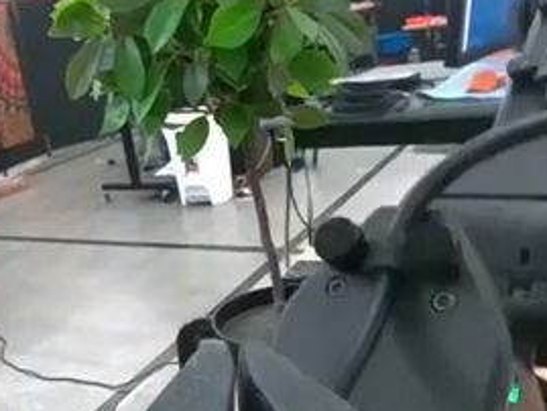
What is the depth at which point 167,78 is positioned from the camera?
433 millimetres

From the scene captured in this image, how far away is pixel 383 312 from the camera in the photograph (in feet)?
0.588

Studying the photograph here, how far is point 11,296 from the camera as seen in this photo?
3330 millimetres

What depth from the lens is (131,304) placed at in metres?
3.044

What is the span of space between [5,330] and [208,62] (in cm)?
286.2

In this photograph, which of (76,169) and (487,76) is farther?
(76,169)

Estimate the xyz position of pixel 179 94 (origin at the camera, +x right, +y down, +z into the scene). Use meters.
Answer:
(-0.063, -0.073, 0.436)

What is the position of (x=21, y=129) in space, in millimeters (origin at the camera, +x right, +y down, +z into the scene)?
(-2198, -673, 5548)

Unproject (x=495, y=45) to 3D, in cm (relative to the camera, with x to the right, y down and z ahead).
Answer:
(30.9, -22.5, 101.2)

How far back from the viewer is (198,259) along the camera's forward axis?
3.500m

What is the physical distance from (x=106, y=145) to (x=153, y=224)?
2427 millimetres

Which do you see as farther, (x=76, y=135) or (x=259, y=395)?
(x=76, y=135)

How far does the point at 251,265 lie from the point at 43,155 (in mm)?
3235

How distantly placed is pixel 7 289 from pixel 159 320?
3.574 ft

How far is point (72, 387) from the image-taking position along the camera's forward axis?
2368mm

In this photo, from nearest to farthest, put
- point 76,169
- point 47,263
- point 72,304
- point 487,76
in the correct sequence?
point 487,76
point 72,304
point 47,263
point 76,169

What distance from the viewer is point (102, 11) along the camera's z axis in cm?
43.5

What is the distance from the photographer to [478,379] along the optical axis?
0.521 ft

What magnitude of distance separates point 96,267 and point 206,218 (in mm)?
844

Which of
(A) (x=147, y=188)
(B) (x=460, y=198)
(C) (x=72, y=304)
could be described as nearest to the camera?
(B) (x=460, y=198)

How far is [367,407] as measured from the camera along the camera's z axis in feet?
0.533

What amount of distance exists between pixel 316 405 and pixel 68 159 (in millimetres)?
6387

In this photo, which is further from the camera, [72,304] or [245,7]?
[72,304]
